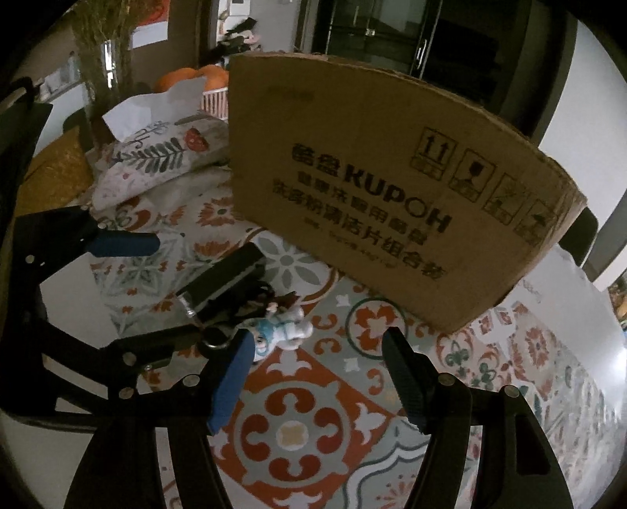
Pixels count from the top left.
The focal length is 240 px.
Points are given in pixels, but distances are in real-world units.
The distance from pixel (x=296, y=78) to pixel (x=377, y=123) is 0.052 m.
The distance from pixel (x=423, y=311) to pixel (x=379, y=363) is 0.052 m.
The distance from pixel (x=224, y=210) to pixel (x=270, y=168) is 0.095 m.
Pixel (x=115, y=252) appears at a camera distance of 0.121 m.
